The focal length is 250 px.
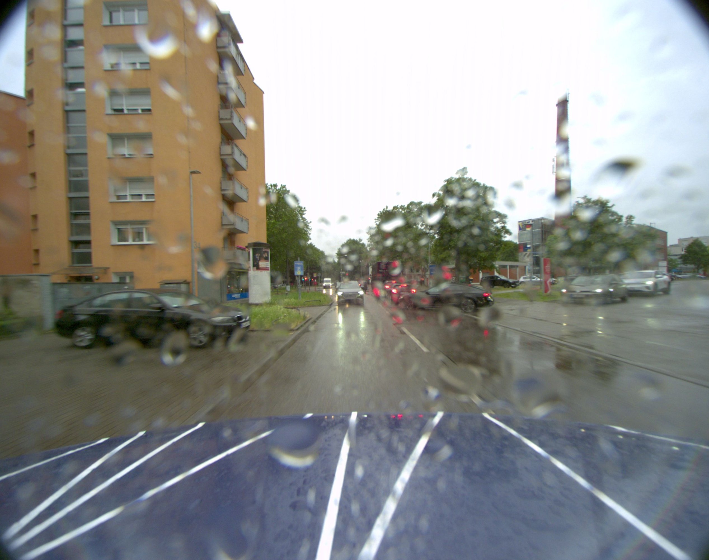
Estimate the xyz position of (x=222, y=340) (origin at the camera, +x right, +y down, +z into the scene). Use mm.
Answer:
(-3171, 1453, 6083)

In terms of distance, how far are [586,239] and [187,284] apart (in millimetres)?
33371

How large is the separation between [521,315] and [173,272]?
774 inches

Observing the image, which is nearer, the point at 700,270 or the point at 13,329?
the point at 13,329

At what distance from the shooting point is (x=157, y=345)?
5984 mm

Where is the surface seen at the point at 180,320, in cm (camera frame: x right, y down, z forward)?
(-409, 95, 597)

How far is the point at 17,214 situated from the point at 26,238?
1569mm

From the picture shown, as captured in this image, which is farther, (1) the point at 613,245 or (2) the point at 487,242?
(1) the point at 613,245

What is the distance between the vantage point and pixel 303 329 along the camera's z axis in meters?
9.09

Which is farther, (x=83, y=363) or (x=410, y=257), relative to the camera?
(x=410, y=257)

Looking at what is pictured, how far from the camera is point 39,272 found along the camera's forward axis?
1715 centimetres

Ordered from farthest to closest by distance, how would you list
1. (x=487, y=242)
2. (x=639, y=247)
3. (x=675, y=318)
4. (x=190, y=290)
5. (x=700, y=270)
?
1. (x=700, y=270)
2. (x=639, y=247)
3. (x=190, y=290)
4. (x=487, y=242)
5. (x=675, y=318)

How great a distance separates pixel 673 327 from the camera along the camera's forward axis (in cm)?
725

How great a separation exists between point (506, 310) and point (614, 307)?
435 cm

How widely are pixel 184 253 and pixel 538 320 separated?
19.3m

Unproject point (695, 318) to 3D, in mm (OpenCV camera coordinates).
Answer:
(11503, 1316, 8539)

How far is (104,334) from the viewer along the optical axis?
5972mm

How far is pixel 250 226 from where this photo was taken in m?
25.4

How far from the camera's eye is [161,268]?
641 inches

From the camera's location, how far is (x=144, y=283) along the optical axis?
1630 cm

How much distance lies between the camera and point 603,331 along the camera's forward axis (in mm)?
7496

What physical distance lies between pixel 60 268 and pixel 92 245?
2575mm

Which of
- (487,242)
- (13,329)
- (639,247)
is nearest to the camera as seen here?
(13,329)
